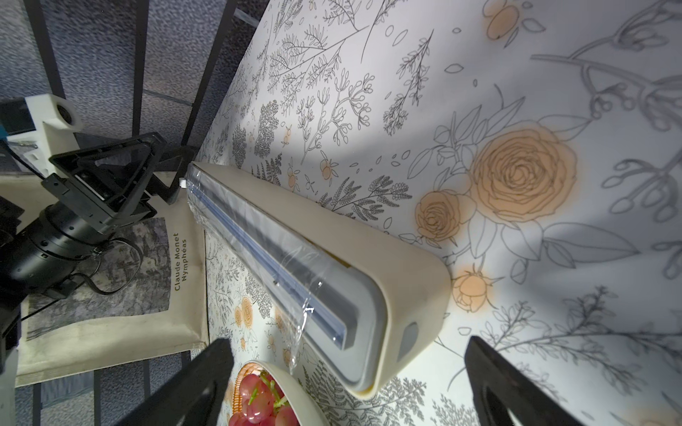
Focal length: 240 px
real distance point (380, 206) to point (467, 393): 106 millimeters
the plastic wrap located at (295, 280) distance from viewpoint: 128 millimeters
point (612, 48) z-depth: 88 millimeters
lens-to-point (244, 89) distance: 340 millimeters
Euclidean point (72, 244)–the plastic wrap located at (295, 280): 297 millimeters
